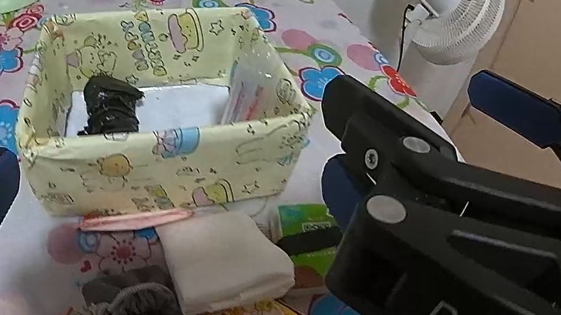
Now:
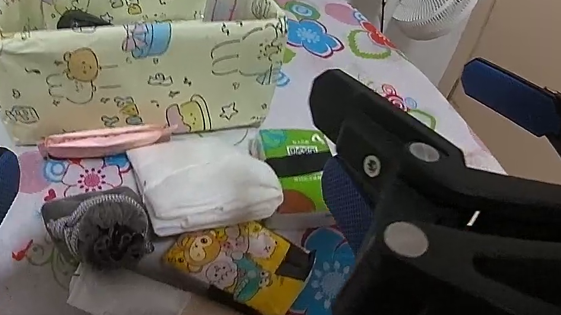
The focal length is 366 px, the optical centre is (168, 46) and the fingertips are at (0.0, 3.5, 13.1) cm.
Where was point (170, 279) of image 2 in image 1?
out of view
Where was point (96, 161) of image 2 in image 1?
[127, 234]
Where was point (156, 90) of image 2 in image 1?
[183, 179]
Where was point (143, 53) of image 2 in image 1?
[172, 154]
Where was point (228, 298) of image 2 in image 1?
out of view
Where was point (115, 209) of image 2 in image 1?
[149, 299]
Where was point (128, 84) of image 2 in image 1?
[158, 176]
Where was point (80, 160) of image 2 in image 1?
[112, 232]
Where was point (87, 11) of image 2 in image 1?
[112, 75]
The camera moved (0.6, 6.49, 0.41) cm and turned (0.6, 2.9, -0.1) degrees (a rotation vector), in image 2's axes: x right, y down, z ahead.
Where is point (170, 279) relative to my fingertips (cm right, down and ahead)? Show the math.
Same point in image 1: out of view, so can't triangulate
Estimated depth ≈ 17.2 cm
Right of the camera ≈ 0.1 cm
Down from the camera ≈ 12.8 cm
From the fingertips = (right, down, depth) − fingertips = (0.1, 12.8, 17.2) − (0.0, 3.5, 13.1) = (0.1, 9.3, 4.1) cm
Between the fingers? no
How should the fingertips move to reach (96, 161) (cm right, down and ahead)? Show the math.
Same point in image 1: (127, 234)
Lens distortion: too large to triangulate
Estimated depth ≈ 24.5 cm
Right of the camera ≈ -5.0 cm
Down from the camera ≈ 8.1 cm
From the fingertips = (right, down, depth) − fingertips = (-5.0, 8.1, 24.5) − (0.0, 3.5, 13.1) = (-5.0, 4.6, 11.4) cm
Between the fingers? no
